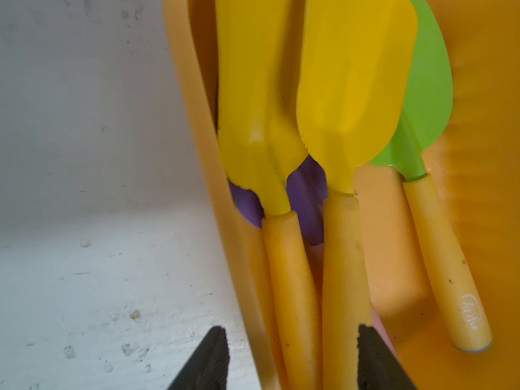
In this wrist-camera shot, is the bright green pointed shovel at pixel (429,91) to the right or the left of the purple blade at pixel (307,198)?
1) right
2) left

1) right

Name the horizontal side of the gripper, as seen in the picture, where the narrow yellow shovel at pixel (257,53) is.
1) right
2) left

2) left

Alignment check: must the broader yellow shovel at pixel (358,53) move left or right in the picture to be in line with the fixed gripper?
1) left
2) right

1) left

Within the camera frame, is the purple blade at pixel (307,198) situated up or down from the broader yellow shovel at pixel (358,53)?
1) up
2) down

2) down

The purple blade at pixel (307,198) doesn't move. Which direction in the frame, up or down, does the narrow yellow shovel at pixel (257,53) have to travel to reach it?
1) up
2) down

2) down

